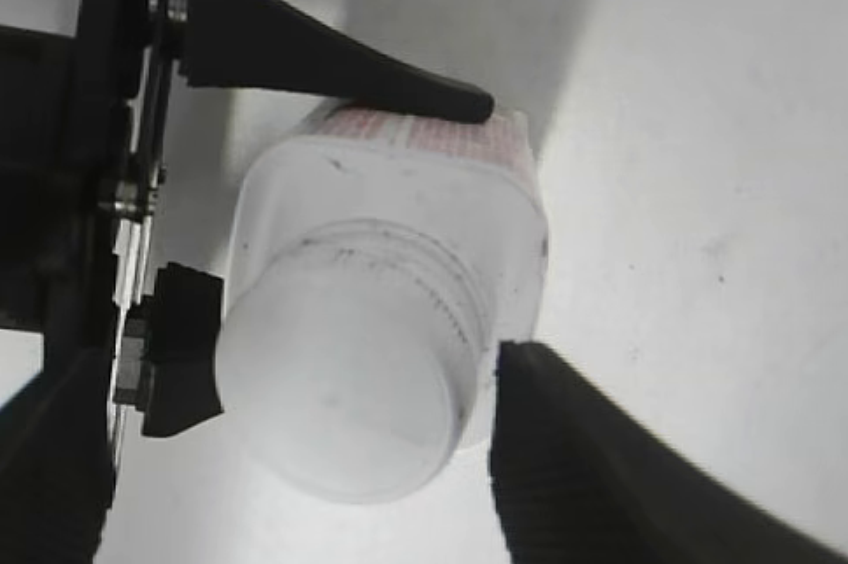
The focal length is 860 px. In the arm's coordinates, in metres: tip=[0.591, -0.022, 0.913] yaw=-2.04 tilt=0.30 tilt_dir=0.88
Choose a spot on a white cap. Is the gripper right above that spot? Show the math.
White cap: at (351, 349)
Where the gripper would land: (313, 389)
Error right in the picture ≈ 0.005 m
Error up in the picture ≈ 0.007 m
Picture right, in the arm's axes = (cos(yaw), sin(yaw)) = (cos(-2.04), sin(-2.04)) = (-0.452, -0.892)
Picture up, in the arm's axes = (-sin(yaw), cos(yaw)) = (0.892, -0.452)
Move = error right * picture right + error up * picture up = 0.005 * (-0.452, -0.892) + 0.007 * (0.892, -0.452) = (0.004, -0.008) m
New position = tip + move = (0.591, -0.022) + (0.004, -0.008) = (0.595, -0.030) m
Length of the move = sqrt(0.004^2 + (-0.008)^2) = 0.009 m
Lined up (within 0.02 m)? 0.009 < 0.02, so yes
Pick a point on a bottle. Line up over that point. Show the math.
Bottle: at (389, 242)
Where the gripper would land: (313, 389)
Error right in the picture ≈ 0.008 m
Error up in the picture ≈ 0.018 m
Picture right, in the arm's axes = (cos(yaw), sin(yaw)) = (cos(-2.04), sin(-2.04)) = (-0.452, -0.892)
Picture up, in the arm's axes = (-sin(yaw), cos(yaw)) = (0.892, -0.452)
Move = error right * picture right + error up * picture up = 0.008 * (-0.452, -0.892) + 0.018 * (0.892, -0.452) = (0.012, -0.015) m
New position = tip + move = (0.591, -0.022) + (0.012, -0.015) = (0.603, -0.037) m
Length of the move = sqrt(0.012^2 + (-0.015)^2) = 0.019 m
Lined up before the move (within 0.02 m)? 0.019 < 0.02, so yes
